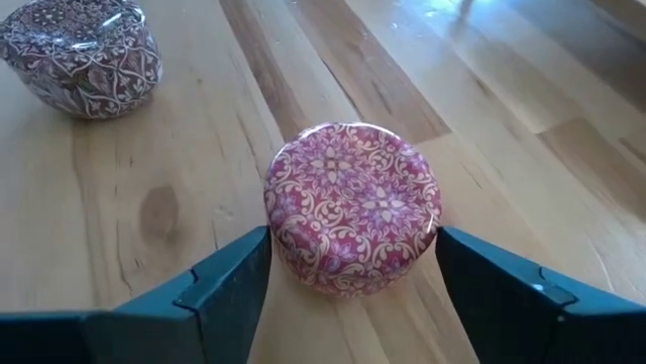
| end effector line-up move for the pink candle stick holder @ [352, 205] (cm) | 0.3 left and 1.1 up |
